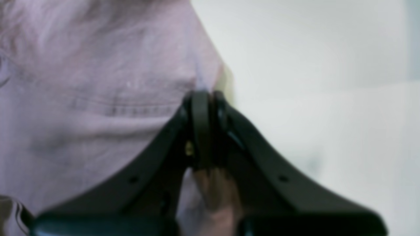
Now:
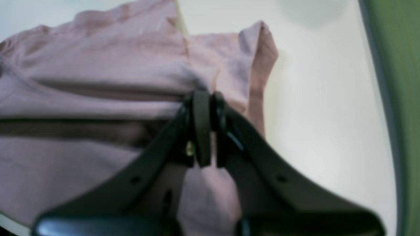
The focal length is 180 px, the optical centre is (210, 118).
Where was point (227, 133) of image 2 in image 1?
on the gripper
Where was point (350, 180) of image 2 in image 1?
out of view
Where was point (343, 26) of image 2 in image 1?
out of view
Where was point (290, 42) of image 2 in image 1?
out of view
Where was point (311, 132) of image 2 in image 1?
out of view
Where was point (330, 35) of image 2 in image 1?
out of view
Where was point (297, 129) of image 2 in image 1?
out of view
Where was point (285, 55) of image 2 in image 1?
out of view
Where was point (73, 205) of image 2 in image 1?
on the gripper
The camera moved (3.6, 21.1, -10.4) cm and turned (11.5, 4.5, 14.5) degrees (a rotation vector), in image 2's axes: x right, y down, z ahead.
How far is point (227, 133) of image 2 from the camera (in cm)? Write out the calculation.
Same point in image 1: it moves with the camera, so can't triangulate
Depth by eye ≈ 8.7 cm
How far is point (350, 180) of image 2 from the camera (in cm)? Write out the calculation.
Same point in image 1: out of view, so can't triangulate
Depth by eye ≈ 14.1 cm
